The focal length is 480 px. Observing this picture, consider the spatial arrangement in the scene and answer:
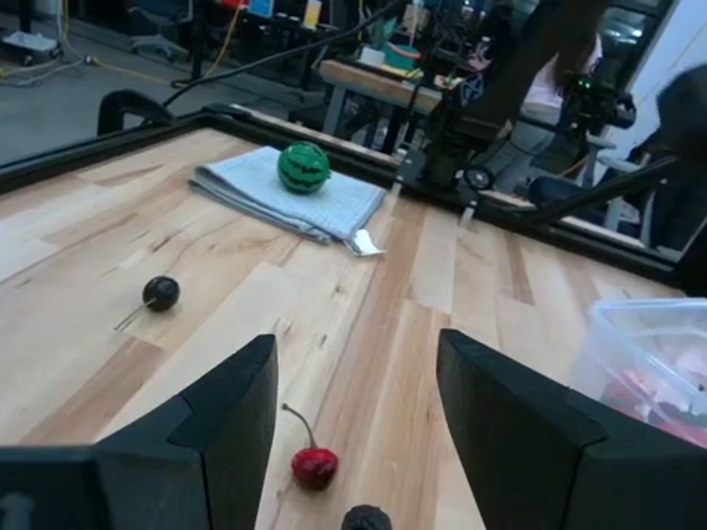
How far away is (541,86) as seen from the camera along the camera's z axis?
581 millimetres

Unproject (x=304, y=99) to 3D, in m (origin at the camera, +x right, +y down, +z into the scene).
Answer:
(-0.390, -1.290, 3.703)

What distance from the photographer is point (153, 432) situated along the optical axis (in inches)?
2.36

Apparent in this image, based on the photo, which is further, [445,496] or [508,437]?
[445,496]

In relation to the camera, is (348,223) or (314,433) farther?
(348,223)

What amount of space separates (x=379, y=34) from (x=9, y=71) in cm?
263.8

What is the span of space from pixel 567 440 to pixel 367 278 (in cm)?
39.0

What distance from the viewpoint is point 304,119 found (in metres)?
2.544

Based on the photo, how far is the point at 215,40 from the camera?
3.753m

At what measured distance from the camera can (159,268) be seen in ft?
1.202

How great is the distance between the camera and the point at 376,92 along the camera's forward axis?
1.883 m

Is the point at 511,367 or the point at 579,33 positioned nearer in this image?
the point at 511,367

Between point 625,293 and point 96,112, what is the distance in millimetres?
3303

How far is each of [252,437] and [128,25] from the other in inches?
207.50

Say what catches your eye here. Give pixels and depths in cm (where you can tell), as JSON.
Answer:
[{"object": "red cherry", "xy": [312, 464], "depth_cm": 23.9}, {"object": "dark berry", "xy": [367, 518]}]

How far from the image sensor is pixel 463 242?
60.7 cm

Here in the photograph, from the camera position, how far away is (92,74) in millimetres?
3681

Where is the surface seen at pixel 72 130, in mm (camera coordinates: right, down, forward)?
(-1633, -787, 2636)
